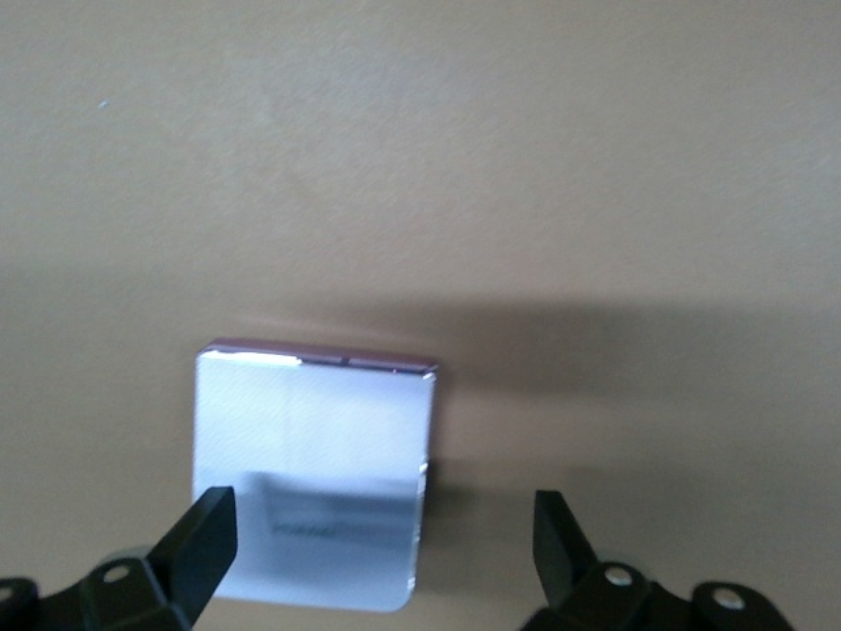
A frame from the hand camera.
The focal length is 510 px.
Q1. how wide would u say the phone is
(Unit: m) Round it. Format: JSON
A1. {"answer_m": 0.07}

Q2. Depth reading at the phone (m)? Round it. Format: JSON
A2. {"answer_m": 0.16}

